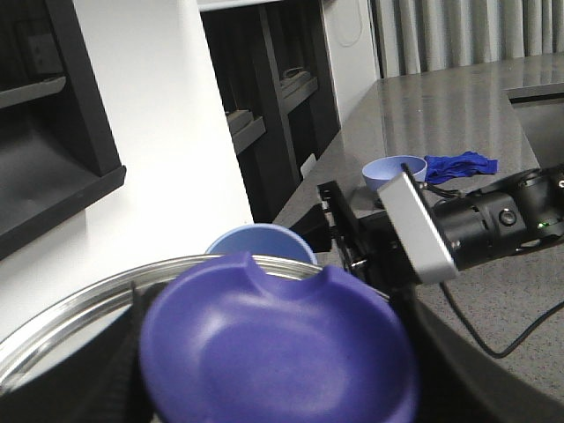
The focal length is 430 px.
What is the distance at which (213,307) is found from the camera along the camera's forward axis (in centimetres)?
9.3

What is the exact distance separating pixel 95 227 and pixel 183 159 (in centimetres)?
21.4

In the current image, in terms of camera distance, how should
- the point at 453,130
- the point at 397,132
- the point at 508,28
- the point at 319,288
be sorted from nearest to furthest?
the point at 319,288, the point at 453,130, the point at 397,132, the point at 508,28

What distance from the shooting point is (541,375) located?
0.507 meters

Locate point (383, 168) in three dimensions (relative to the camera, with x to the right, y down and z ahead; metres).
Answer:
(0.243, -0.056, 1.038)

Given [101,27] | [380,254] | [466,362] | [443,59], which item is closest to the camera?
[466,362]

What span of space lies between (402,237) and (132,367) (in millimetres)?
230

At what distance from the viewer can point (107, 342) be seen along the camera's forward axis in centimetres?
7.8

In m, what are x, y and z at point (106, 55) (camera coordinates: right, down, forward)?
(-0.226, -0.175, 0.558)

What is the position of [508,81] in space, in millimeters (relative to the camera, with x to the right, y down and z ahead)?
(939, -458, 1808)

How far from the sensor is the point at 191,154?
732 mm

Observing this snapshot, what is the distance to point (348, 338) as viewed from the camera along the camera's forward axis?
9.1cm

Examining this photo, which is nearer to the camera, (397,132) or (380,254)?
(380,254)

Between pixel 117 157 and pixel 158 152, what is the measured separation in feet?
0.558

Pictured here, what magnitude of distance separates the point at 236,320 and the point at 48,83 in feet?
1.294

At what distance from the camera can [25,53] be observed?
1.345 feet

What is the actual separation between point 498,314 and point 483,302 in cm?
3.0

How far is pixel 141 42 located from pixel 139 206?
234 mm

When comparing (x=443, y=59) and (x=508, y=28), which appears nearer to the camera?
(x=508, y=28)

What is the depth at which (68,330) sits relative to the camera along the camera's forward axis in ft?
0.549

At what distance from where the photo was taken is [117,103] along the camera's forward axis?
1.889 feet

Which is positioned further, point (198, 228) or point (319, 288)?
point (198, 228)

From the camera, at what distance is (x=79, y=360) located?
7.3cm
